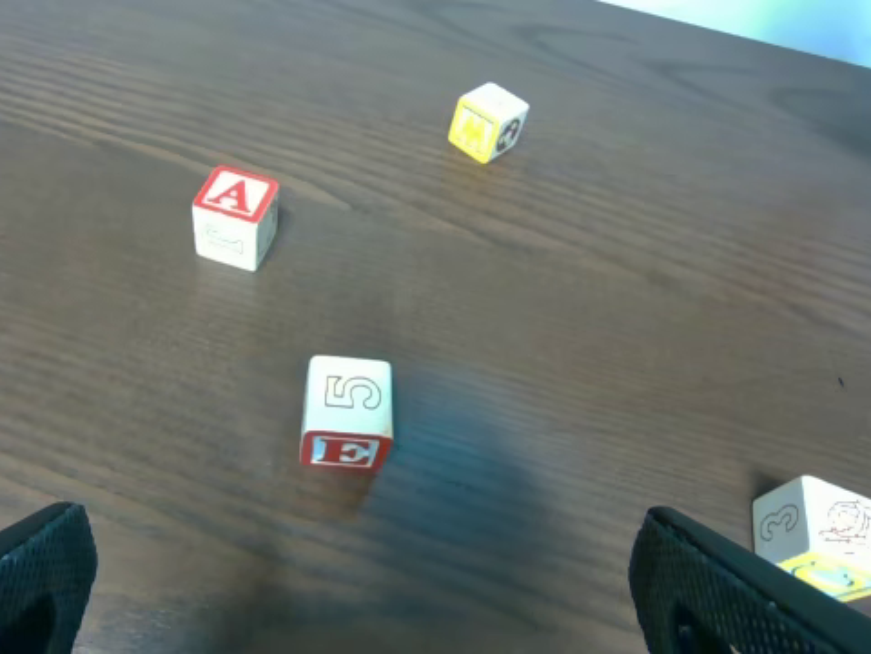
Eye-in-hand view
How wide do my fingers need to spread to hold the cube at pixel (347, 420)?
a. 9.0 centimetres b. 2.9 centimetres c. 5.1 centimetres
b
